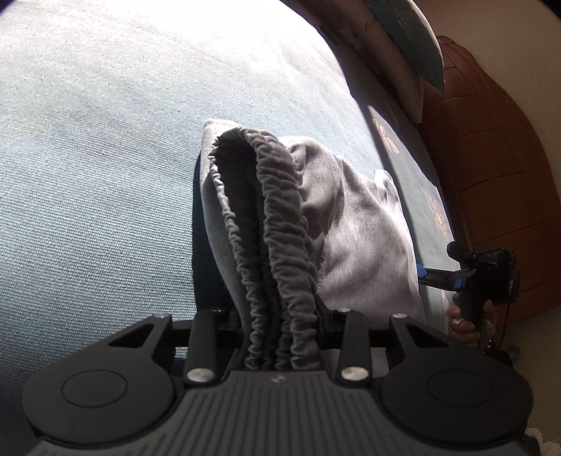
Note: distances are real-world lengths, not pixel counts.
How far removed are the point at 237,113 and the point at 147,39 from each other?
103mm

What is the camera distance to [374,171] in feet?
1.26

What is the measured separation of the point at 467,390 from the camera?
0.146 feet

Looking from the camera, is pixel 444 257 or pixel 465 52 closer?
pixel 444 257

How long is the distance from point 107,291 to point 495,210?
130.1 centimetres

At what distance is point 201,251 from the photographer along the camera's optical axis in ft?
0.46

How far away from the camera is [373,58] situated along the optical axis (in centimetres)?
79.4

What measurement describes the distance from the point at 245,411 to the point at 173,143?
0.484 ft

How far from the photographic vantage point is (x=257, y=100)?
217 mm

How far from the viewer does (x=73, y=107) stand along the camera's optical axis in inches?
3.98

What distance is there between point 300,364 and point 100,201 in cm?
11.7

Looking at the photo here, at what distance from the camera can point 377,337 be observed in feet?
0.29

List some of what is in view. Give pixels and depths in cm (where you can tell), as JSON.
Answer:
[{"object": "brown wooden headboard", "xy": [508, 158]}, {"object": "teal bed cover", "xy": [105, 175], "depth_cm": 11.2}, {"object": "bunched elastic waistband", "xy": [277, 218], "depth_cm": 10.0}]

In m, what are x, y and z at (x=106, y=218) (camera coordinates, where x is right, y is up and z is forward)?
(-0.082, 0.009, 0.108)

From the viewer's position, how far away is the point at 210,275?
14.0cm

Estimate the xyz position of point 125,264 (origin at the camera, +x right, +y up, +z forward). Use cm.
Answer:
(-7.1, -1.3, 11.0)

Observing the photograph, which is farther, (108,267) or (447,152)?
(447,152)
